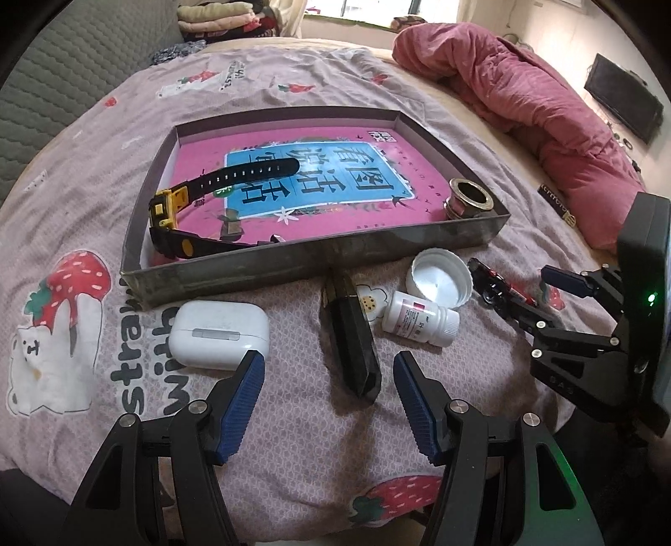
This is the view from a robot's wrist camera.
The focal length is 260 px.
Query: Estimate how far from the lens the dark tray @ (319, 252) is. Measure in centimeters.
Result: 15.3 cm
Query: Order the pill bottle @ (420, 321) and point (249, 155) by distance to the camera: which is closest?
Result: the pill bottle @ (420, 321)
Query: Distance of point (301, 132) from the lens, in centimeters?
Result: 27.5 cm
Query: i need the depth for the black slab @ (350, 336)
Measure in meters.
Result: 0.140 m
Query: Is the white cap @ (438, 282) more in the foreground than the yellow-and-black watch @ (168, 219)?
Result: no
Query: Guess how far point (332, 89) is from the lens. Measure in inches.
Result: 15.4 in
